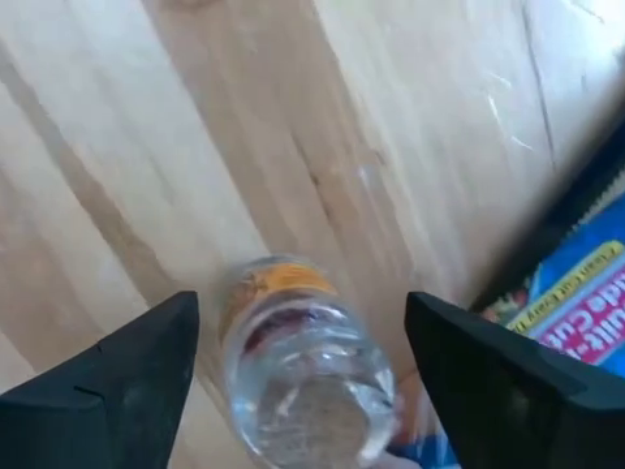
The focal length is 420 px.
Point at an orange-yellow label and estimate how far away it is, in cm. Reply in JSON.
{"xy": [288, 275], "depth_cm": 13.0}
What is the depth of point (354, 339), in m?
0.102
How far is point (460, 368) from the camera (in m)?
0.082
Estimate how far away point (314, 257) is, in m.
0.148
